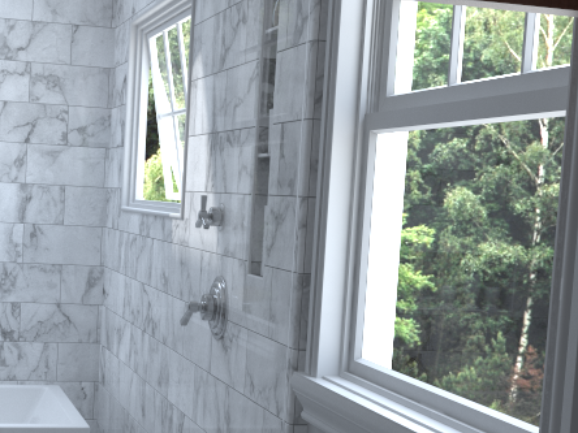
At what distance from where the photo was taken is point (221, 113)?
6.03 metres

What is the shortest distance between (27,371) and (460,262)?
24.6ft

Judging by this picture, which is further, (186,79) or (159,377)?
(186,79)

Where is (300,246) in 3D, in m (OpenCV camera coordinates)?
(0.02, 0.06, 2.45)

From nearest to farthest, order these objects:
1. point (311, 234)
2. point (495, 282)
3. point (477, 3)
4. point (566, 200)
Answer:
point (477, 3), point (566, 200), point (311, 234), point (495, 282)

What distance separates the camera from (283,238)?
5440 mm

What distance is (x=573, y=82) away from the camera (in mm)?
1542

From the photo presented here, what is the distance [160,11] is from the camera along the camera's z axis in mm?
6900

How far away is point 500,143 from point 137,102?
22.9 feet

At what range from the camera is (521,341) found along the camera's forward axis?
12639 millimetres

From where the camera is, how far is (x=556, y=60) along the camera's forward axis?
13252 millimetres

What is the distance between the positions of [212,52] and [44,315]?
5.70 feet

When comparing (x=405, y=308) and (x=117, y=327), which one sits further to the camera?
(x=405, y=308)

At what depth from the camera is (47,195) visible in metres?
6.71

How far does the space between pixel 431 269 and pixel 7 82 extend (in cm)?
711

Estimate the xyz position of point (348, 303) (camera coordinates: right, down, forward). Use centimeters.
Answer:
(12, 18, 236)

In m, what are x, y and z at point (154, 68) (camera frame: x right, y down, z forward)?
(-0.82, -0.90, 7.03)

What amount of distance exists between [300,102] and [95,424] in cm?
216

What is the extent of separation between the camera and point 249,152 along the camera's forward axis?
5789 millimetres

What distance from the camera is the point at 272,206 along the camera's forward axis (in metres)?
5.56

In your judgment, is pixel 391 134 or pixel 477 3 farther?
pixel 391 134

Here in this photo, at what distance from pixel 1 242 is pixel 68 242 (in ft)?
1.32

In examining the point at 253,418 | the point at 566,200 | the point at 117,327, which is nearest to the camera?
the point at 566,200
